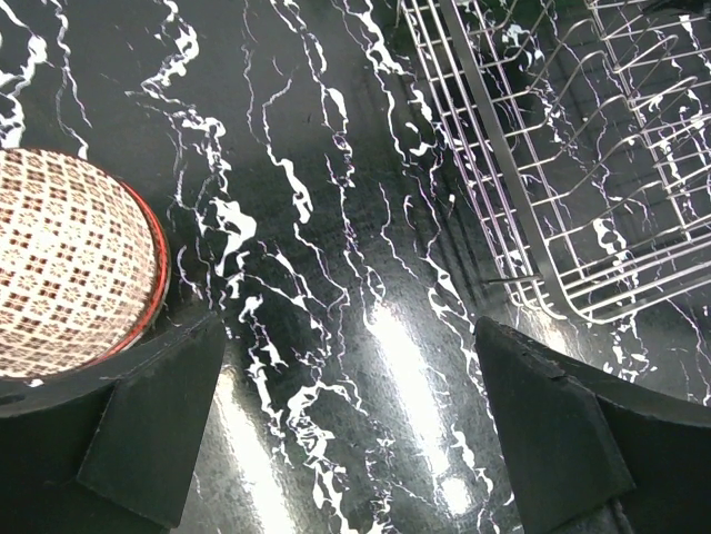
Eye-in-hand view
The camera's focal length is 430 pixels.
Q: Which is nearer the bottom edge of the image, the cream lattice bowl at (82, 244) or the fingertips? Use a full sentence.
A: The fingertips are nearer the bottom of the image than the cream lattice bowl at (82, 244).
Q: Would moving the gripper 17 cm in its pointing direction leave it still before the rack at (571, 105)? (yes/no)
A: yes
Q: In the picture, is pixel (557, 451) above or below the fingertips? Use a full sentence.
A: Pixel (557, 451) appears below the fingertips in the picture.
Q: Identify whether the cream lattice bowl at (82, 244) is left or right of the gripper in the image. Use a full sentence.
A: To center on the cream lattice bowl at (82, 244), the arm must translate left.
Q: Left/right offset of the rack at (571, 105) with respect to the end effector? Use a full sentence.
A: The lateral shift required before the jaws line up with the rack at (571, 105) is 19.5 cm right.
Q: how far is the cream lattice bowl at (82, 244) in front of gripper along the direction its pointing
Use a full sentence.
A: Only counting the approach direction, the cream lattice bowl at (82, 244) is forward of the fingertip plane by 5.4 cm.
